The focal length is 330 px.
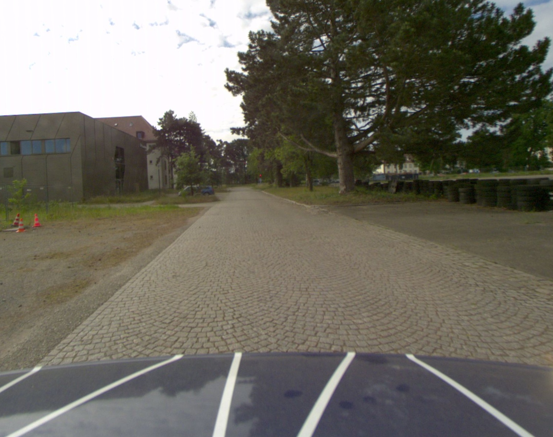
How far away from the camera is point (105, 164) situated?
40.3m

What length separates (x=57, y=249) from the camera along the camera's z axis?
8.96 m

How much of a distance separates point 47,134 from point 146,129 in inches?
1697

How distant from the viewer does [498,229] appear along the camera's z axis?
9.66m

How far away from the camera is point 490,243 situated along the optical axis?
26.6 ft

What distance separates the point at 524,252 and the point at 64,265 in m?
9.59

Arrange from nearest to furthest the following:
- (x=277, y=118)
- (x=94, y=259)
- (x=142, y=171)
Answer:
(x=94, y=259), (x=277, y=118), (x=142, y=171)

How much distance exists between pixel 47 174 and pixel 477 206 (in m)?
39.1

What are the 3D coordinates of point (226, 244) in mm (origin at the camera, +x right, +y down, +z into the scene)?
(-1447, 694, 9267)

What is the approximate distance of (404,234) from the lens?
9618mm

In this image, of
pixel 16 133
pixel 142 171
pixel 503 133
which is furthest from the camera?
pixel 142 171

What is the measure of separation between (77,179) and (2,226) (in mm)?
23536

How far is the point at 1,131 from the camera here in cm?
3262

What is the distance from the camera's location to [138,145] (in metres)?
54.1

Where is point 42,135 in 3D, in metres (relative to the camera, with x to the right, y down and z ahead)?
(-25.78, -8.98, 33.26)

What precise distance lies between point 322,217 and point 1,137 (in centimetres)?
3775

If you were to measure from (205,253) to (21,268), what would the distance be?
13.3 feet

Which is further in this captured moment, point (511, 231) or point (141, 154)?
point (141, 154)

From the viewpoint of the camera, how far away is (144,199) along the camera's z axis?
3203 cm

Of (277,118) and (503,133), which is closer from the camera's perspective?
(277,118)

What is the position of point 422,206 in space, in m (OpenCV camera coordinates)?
(7.00, -0.69, 17.35)

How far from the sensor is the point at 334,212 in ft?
51.8

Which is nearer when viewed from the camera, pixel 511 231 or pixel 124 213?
pixel 511 231
